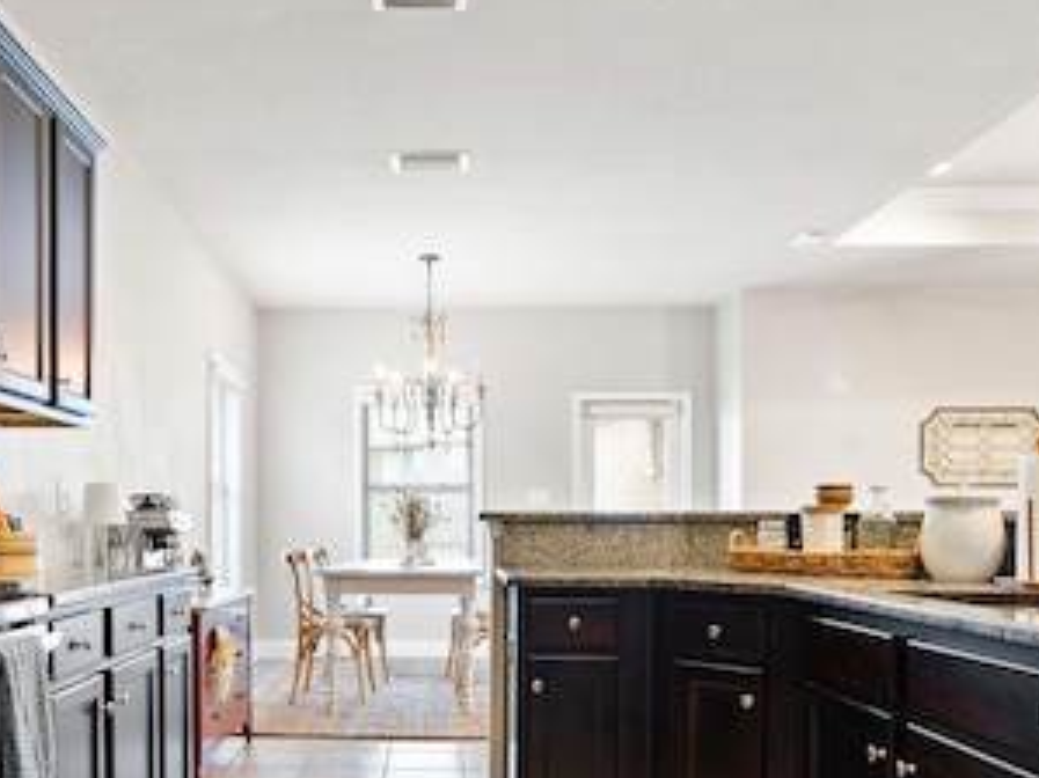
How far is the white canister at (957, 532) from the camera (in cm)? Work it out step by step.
Endpoints: (962, 491), (962, 584)
True span ≈ 24.9 cm
Span in the image = 584 - 491 = 93 px
Focal length ≈ 1070 px
Depth = focal length * true span / span in the image = 1070 * 24.9 / 93 = 286.5 cm
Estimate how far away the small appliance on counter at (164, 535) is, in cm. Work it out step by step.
Endpoints: (160, 492), (160, 570)
True span ≈ 28.4 cm
Span in the image = 570 - 492 = 78 px
Depth = focal length * true span / span in the image = 1070 * 28.4 / 78 = 389.6 cm
